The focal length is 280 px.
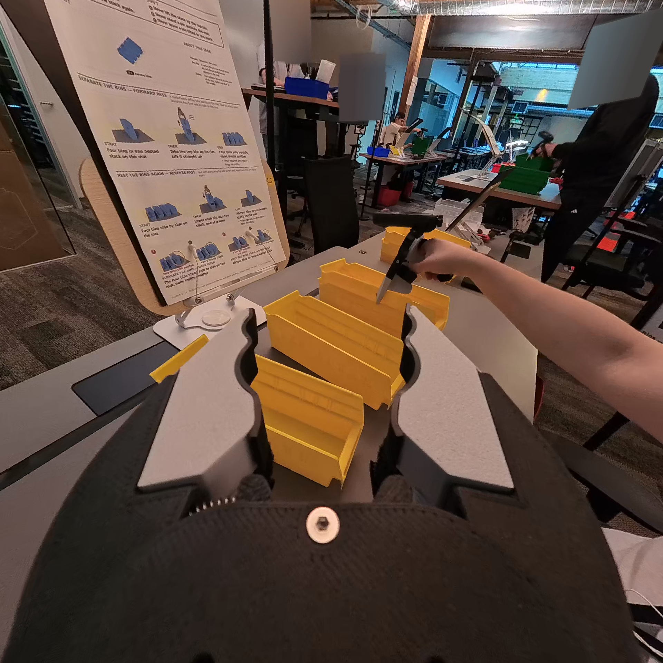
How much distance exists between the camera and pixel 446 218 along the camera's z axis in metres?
1.756

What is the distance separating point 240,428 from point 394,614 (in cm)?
4.8

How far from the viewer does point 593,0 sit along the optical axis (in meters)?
3.711

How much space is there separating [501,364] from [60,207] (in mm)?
4353

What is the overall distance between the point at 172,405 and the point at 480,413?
86 millimetres

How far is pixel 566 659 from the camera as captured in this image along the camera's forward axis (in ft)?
0.121

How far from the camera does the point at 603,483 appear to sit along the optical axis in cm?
56.8

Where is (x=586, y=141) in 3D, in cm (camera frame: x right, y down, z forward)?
(145.9, -108.6, 159.2)

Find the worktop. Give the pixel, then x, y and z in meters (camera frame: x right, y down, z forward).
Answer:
(484, 333), at (0.420, 0.006, 0.764)

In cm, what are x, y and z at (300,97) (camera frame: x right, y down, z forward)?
(-22.8, -174.2, 207.5)

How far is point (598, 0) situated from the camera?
12.108 ft

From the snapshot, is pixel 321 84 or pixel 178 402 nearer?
pixel 178 402

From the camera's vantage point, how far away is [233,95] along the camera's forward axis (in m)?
0.500

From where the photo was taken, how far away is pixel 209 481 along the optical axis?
0.205 ft

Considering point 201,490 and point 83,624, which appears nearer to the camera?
point 83,624

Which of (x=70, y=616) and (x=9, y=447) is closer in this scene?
(x=70, y=616)

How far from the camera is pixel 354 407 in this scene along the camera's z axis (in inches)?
16.21

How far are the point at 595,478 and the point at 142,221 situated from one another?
37.78 inches
